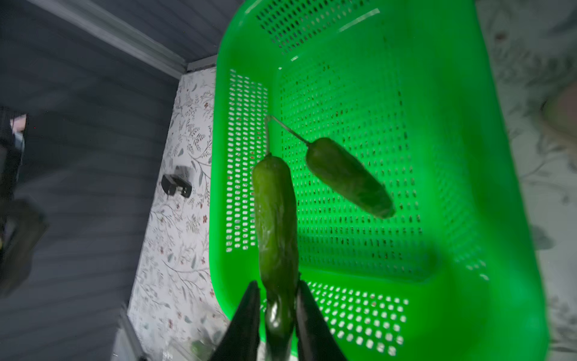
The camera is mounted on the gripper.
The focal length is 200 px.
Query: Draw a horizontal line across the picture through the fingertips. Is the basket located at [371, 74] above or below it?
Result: above
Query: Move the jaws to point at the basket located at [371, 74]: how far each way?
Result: 11.1 centimetres to the right, 8.2 centimetres up
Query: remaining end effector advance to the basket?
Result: 21.3 centimetres
